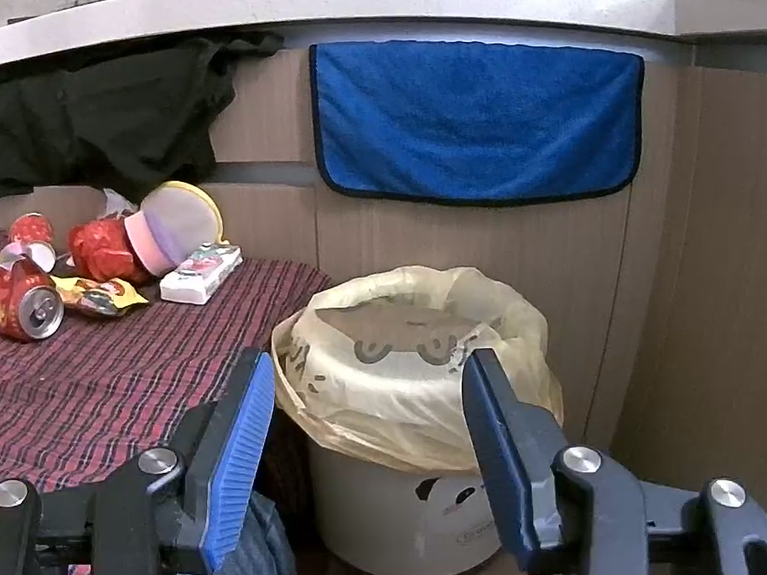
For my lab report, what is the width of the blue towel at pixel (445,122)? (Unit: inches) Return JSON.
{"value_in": 6.8}
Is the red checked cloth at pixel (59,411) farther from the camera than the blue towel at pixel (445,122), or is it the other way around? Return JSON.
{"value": "blue towel"}
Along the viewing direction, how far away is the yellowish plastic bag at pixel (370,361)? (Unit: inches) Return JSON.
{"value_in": 15.9}
